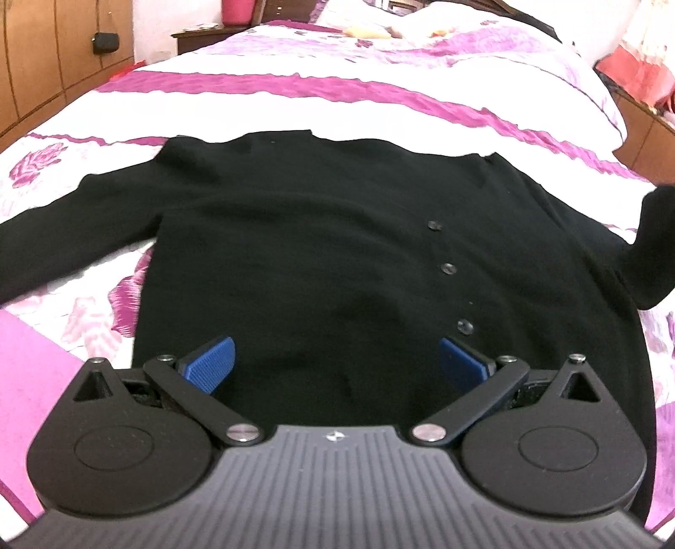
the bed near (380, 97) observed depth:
51.8 cm
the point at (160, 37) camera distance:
164.0 cm
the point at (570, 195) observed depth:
37.6 cm
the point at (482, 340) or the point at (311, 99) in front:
The point at (482, 340)
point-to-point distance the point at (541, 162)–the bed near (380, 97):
30.8 cm
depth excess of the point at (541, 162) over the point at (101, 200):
19.8 cm
